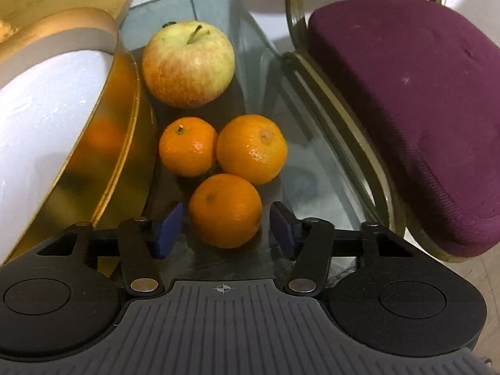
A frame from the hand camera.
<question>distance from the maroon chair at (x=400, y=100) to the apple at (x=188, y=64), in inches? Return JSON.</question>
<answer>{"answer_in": 7.8}</answer>
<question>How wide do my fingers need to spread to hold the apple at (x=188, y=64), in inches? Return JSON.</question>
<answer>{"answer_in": 2.9}</answer>
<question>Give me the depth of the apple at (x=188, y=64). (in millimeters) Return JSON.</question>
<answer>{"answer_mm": 189}</answer>
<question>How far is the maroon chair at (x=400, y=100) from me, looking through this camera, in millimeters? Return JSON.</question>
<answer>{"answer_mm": 217}</answer>
